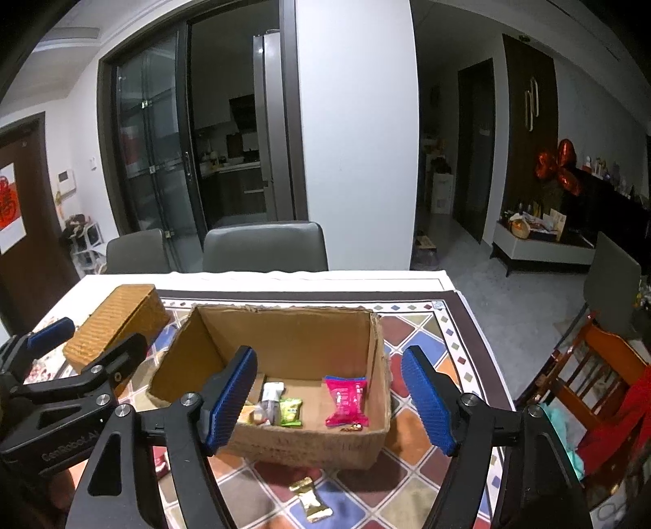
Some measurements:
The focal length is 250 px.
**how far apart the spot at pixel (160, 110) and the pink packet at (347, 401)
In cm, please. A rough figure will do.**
about 188 centimeters

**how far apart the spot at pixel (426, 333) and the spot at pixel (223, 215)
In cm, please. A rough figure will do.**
about 352 centimeters

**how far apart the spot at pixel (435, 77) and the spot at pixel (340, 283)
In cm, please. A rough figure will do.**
about 387 centimeters

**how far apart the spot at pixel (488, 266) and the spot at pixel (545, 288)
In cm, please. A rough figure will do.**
about 64 centimeters

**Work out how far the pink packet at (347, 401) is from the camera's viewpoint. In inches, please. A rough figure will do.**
about 12 inches

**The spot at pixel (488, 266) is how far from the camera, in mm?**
about 2044 millimeters

